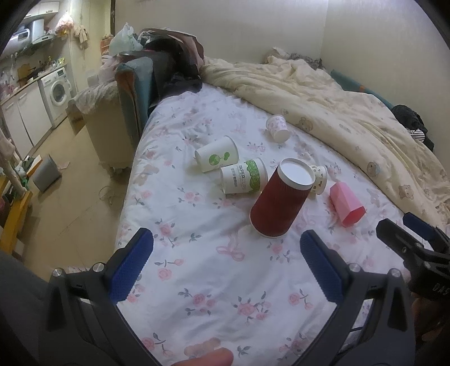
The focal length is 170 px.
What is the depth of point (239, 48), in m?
1.26
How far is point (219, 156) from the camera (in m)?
0.37
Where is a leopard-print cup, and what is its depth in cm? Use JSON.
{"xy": [319, 178], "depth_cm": 34.1}
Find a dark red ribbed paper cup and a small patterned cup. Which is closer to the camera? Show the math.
Dark red ribbed paper cup: pixel (280, 201), depth ≈ 24.7 cm
Small patterned cup: pixel (278, 128), depth ≈ 49.6 cm
Compare the depths: 24.7 < 49.6
Closer: dark red ribbed paper cup
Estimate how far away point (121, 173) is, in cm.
98.5
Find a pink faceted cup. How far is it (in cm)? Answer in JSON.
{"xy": [346, 207], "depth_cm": 30.1}
